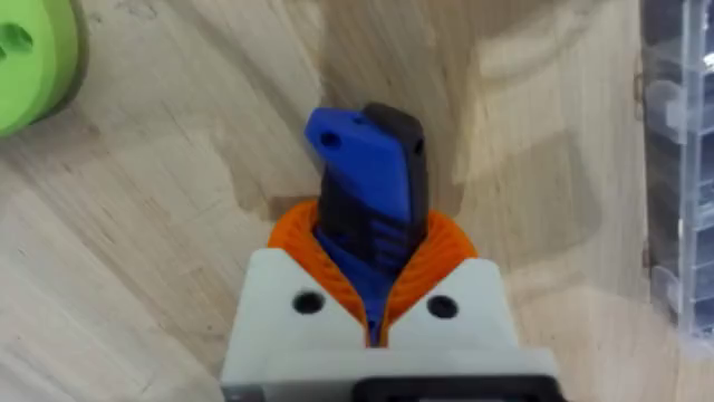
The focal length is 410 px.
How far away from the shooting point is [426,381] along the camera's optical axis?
0.346ft

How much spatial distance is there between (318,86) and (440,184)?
0.071m

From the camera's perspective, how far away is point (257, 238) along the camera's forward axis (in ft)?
0.654

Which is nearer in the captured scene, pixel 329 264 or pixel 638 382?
pixel 329 264

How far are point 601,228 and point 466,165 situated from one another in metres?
0.086

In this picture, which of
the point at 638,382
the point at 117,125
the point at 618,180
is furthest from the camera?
the point at 638,382

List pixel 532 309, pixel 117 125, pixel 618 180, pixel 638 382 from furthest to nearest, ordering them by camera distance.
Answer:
1. pixel 638 382
2. pixel 532 309
3. pixel 618 180
4. pixel 117 125

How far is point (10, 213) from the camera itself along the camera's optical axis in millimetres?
183

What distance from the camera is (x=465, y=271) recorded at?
0.504 feet

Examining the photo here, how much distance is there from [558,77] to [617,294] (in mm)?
146

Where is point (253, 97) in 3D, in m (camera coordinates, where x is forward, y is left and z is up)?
(0.162, 0.043, 0.039)

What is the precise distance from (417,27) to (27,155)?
0.547 feet

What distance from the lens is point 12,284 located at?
0.673 ft

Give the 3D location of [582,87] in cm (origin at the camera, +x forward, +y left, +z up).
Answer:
(16.8, -9.1, 4.4)

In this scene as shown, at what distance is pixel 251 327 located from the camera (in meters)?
0.130

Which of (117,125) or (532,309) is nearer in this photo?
(117,125)

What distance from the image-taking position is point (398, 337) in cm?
13.0

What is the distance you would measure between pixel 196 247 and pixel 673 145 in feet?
0.691

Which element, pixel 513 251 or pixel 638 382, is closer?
pixel 513 251

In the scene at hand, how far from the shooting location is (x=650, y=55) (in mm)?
162

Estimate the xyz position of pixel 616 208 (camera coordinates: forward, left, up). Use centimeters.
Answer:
(20.3, -12.7, -0.6)

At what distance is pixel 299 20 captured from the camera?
0.484 feet

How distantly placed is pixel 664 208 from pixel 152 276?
0.248 meters
